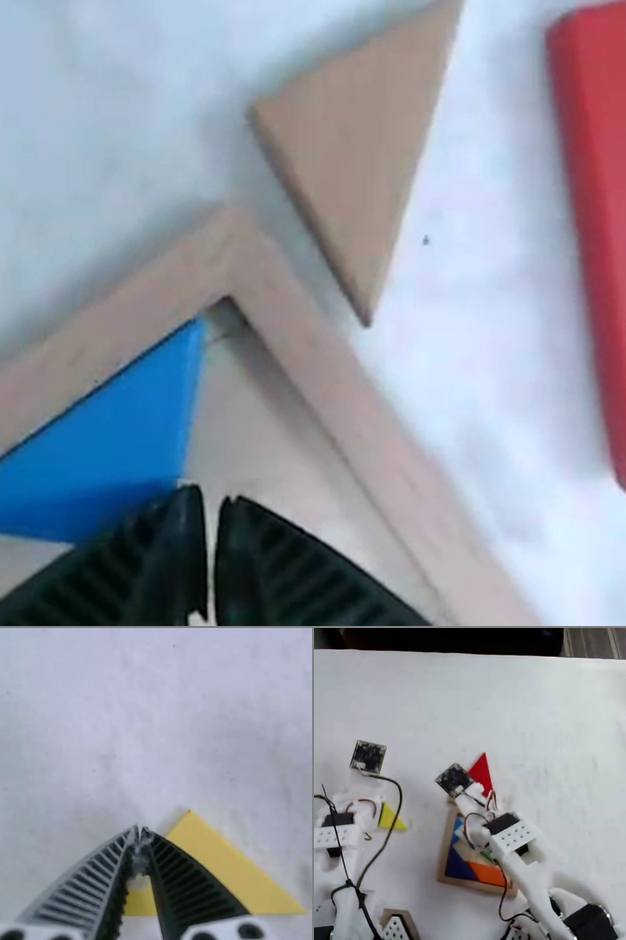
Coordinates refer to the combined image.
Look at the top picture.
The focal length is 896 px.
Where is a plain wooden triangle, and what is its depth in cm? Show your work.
Location: (363, 128)
Opposite edges: (250, 107), (420, 157)
Span in the image = √((420 − 250)² + (157 − 107)²) = 177 px
Actual span ≈ 2.4 cm
Depth = focal length × actual span ÷ span in the image = 896 × 2.4 ÷ 177 = 12.1 cm
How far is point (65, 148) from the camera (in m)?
0.122
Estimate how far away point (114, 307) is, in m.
0.122
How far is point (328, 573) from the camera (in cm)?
10.5
